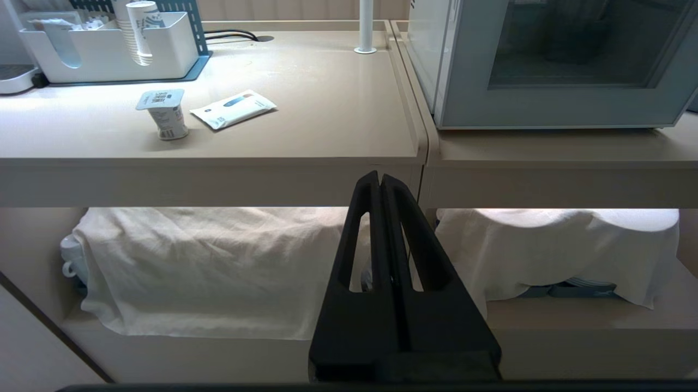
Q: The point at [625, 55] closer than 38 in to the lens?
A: Yes.
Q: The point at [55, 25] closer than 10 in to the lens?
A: No.
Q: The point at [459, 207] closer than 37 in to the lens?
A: Yes.
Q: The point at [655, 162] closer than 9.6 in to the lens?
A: No.
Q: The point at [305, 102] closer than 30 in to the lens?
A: Yes.
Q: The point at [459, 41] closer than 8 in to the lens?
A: No.
